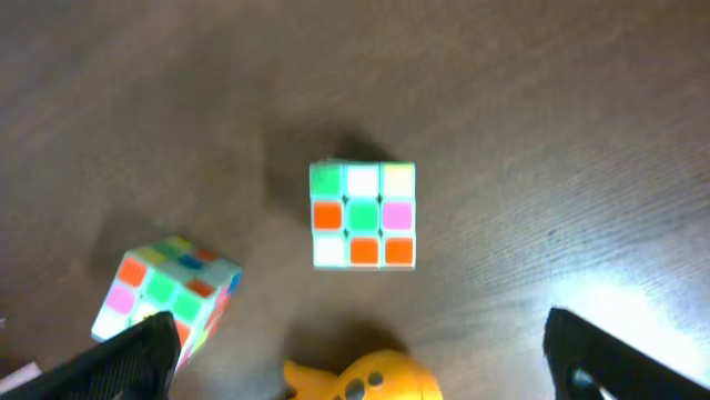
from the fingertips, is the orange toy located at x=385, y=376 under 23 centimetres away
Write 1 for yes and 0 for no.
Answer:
1
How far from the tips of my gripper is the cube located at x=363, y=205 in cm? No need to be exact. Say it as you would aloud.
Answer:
Ten centimetres.
